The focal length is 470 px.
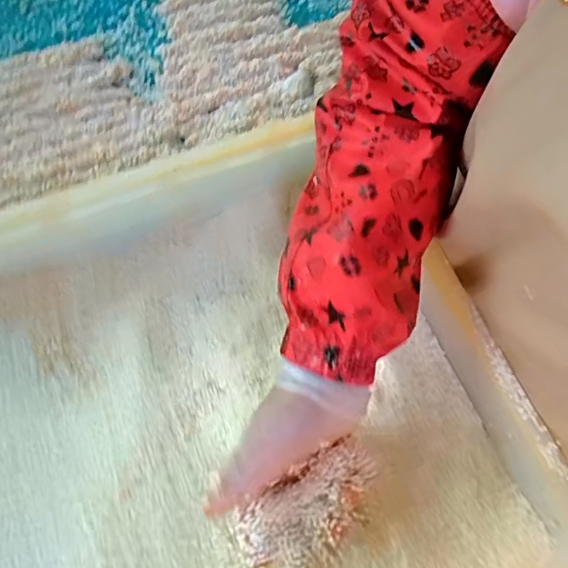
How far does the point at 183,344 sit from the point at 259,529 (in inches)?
7.22

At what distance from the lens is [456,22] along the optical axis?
24.6 cm

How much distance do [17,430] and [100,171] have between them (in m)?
0.242

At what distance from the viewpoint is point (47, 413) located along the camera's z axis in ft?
1.354

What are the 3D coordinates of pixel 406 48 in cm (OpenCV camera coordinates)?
(7.4, -14.3, 27.2)

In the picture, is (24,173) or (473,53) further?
(24,173)

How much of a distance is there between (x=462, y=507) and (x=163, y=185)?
1.148ft

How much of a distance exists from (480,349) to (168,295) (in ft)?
0.959

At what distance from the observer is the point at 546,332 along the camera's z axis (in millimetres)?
251

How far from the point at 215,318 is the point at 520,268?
297mm

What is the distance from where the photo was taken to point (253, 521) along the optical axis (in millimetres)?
345

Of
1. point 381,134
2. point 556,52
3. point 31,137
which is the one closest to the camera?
point 556,52

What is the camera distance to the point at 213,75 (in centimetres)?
48.4

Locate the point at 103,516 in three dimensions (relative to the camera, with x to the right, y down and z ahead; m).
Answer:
(-0.137, 0.173, 0.371)

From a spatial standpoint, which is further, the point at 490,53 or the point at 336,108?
the point at 336,108

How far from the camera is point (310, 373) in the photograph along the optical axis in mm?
303

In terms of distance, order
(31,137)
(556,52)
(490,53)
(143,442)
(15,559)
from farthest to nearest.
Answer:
(31,137)
(143,442)
(15,559)
(490,53)
(556,52)

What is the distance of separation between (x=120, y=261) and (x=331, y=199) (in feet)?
0.861

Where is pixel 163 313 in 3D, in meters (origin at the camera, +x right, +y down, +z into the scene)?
(-0.120, 0.027, 0.471)

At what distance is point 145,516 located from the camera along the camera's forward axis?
376 millimetres

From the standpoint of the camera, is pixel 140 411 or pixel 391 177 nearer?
pixel 391 177

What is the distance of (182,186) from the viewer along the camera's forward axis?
0.422 meters

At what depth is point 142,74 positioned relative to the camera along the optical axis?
19.62 inches
